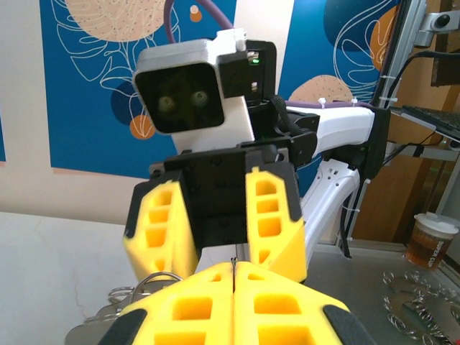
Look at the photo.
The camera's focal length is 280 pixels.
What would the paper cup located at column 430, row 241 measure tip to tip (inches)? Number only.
5
